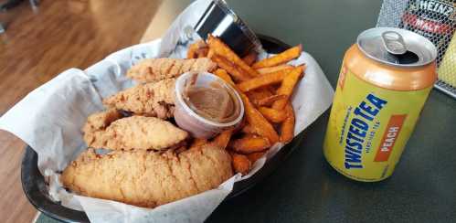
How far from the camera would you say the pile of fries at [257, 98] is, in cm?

52.8 cm or so.

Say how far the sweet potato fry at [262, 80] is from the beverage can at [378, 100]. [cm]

roughly 15.5 cm

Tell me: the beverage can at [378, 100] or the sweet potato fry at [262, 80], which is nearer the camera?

Pretty sure it's the beverage can.

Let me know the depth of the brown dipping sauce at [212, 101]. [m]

It's about 0.487 m away.

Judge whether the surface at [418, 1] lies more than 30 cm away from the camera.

Yes.

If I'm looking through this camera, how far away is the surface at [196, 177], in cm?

Somewhere near 42.6 cm.

